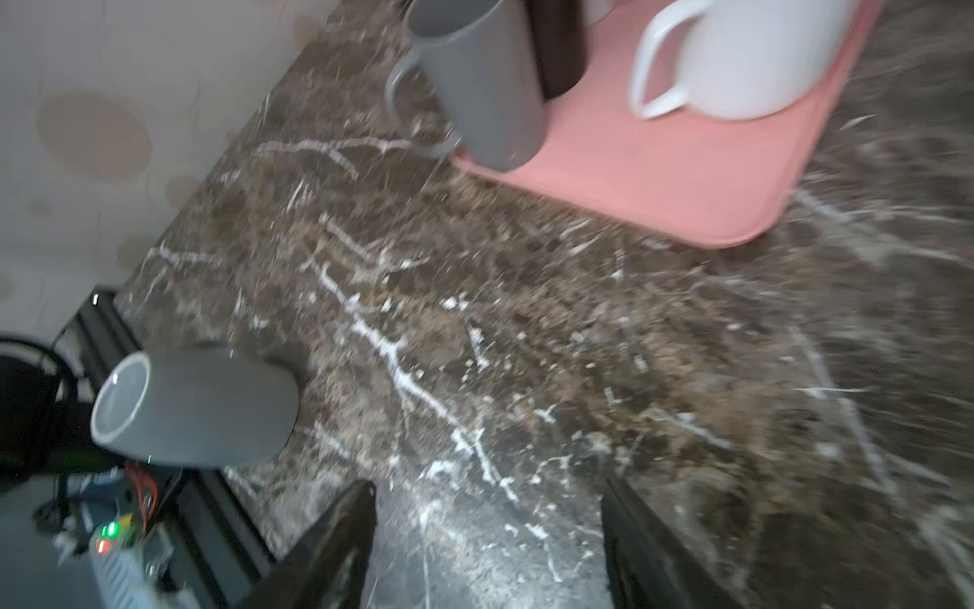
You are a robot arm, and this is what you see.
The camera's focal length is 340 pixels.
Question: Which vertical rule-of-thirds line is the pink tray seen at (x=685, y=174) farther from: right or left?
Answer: left

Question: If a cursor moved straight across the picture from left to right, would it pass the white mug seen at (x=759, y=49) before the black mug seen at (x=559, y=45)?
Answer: no

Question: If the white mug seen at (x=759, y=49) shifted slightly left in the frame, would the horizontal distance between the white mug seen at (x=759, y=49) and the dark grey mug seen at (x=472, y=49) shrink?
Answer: yes

